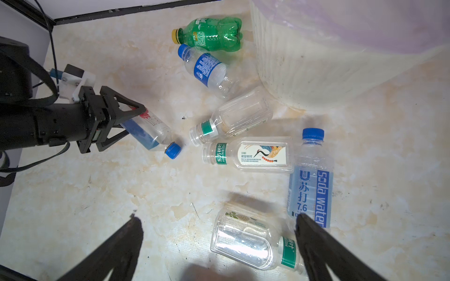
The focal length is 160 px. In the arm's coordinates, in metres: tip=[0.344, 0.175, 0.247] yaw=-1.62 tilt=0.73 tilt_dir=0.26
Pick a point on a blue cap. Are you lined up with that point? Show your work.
Blue cap: pixel (311, 133)
Where the gripper would land if lowered straight down: (246, 186)
Gap right in the image ≈ 0.116 m
Gap up in the image ≈ 0.087 m
Image right, in the arm's axes = (cos(yaw), sin(yaw)) = (cos(-1.62), sin(-1.62)) = (-0.049, -0.999)
Image up, in the arm's axes = (-sin(yaw), cos(yaw)) = (0.999, -0.049)
Move = gap right · image right + gap up · image up = 0.116 · (-0.049, -0.999) + 0.087 · (0.999, -0.049) = (0.081, -0.120) m
Goal = tip + move = (0.344, 0.175) + (0.081, -0.120) = (0.425, 0.055) m
Length of the move = √(0.081² + (-0.120)²) = 0.145 m
Lined up (within 0.02 m)? 0.145 ≥ 0.02, so no
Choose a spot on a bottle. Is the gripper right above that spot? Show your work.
Bottle: pixel (246, 111)
Where the gripper would land if lowered straight down: (246, 186)
Gap right in the image ≈ 0.008 m
Gap up in the image ≈ 0.129 m
Image right, in the arm's axes = (cos(yaw), sin(yaw)) = (cos(-1.62), sin(-1.62)) = (-0.049, -0.999)
Image up, in the arm's axes = (-sin(yaw), cos(yaw)) = (0.999, -0.049)
Move = gap right · image right + gap up · image up = 0.008 · (-0.049, -0.999) + 0.129 · (0.999, -0.049) = (0.128, -0.014) m
Goal = tip + move = (0.344, 0.175) + (0.128, -0.014) = (0.472, 0.161) m
Length of the move = √(0.128² + (-0.014)²) = 0.129 m
Lined up (within 0.02 m)? 0.129 ≥ 0.02, so no
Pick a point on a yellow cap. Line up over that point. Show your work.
Yellow cap: pixel (175, 30)
Where the gripper would land if lowered straight down: (246, 186)
Gap right in the image ≈ -0.145 m
Gap up in the image ≈ 0.325 m
Image right, in the arm's axes = (cos(yaw), sin(yaw)) = (cos(-1.62), sin(-1.62)) = (-0.049, -0.999)
Image up, in the arm's axes = (-sin(yaw), cos(yaw)) = (0.999, -0.049)
Move = gap right · image right + gap up · image up = -0.145 · (-0.049, -0.999) + 0.325 · (0.999, -0.049) = (0.332, 0.129) m
Goal = tip + move = (0.344, 0.175) + (0.332, 0.129) = (0.676, 0.304) m
Length of the move = √(0.332² + 0.129²) = 0.356 m
Lined up to begin with (within 0.02 m)? 0.356 ≥ 0.02, so no
